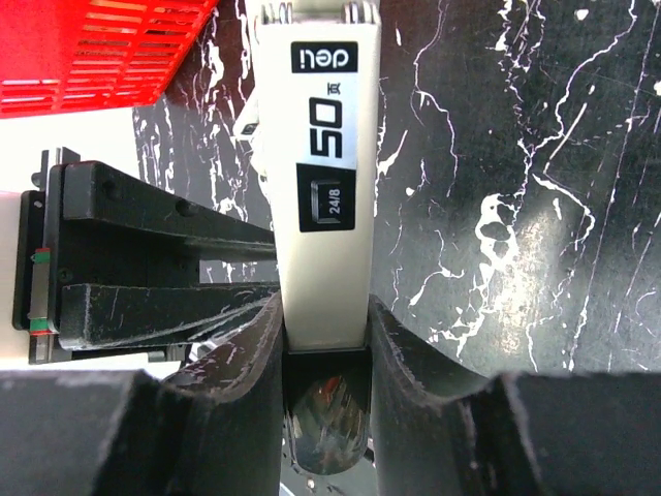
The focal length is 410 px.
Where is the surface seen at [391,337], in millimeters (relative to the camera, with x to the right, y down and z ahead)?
(14, 21, 99)

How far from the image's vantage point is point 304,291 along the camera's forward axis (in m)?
0.11

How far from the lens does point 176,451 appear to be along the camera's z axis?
0.143ft

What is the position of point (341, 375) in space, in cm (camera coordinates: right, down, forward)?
(0.2, 3.8, 12.6)

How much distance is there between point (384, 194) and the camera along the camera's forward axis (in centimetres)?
28.2

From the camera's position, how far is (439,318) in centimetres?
27.2

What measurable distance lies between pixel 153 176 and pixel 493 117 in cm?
47.9

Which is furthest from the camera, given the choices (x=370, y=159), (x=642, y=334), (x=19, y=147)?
(x=19, y=147)

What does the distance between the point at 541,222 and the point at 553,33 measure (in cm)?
9.2

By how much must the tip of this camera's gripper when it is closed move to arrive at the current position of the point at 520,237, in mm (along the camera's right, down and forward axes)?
(104, -28, 73)

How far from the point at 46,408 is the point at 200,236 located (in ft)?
0.48

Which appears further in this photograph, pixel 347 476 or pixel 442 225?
pixel 347 476

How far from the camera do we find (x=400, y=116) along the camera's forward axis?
0.26 m

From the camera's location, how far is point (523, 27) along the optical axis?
199mm

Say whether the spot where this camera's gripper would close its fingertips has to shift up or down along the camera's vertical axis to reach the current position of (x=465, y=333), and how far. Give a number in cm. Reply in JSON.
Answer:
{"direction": "down", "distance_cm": 3.3}

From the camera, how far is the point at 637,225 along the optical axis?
18.3cm

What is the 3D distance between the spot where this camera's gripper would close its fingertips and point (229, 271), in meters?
0.33

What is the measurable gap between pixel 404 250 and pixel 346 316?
17.0 centimetres

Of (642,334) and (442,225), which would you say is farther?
(442,225)

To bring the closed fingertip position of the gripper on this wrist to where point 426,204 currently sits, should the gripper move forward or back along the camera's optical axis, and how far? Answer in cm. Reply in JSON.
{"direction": "forward", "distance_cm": 11.1}

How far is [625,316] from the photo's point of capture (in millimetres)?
194

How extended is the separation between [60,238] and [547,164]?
0.22 m

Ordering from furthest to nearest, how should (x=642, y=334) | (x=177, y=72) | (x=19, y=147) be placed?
(x=19, y=147) → (x=177, y=72) → (x=642, y=334)

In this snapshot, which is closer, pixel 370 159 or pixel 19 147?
pixel 370 159

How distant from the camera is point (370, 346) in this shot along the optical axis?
105 mm

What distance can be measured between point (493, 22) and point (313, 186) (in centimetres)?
17.8

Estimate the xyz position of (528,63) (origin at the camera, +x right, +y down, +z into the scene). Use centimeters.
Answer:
(9.7, -9.5, 20.1)
